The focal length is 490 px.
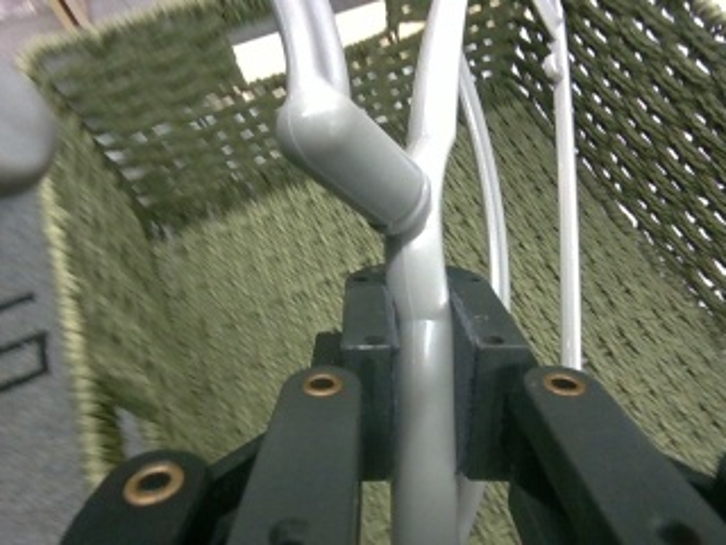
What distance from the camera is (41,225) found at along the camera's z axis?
42.53 inches

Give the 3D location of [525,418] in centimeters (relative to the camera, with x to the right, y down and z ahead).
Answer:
(2.3, 2.1, 7.0)

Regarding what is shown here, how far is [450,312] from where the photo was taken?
9.2cm

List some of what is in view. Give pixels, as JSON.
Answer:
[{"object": "grey hanger", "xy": [425, 341]}]

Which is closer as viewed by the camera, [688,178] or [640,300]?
[688,178]

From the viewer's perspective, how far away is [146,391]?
17.5 cm

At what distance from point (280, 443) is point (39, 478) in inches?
39.28

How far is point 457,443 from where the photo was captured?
3.32 inches

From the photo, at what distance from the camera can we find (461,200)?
0.285 meters

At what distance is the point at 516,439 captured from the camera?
0.249 feet

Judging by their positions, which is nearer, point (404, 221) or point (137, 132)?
point (404, 221)

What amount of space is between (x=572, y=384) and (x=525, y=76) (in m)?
0.278

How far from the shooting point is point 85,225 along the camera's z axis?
18.0 centimetres

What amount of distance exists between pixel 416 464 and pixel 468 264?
0.644 feet

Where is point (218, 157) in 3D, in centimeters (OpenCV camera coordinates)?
(-8.0, -6.4, 27.6)

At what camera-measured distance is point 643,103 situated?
9.08 inches

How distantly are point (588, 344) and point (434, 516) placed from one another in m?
0.195

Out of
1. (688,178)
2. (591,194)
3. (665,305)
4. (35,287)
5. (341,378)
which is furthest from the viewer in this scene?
(35,287)
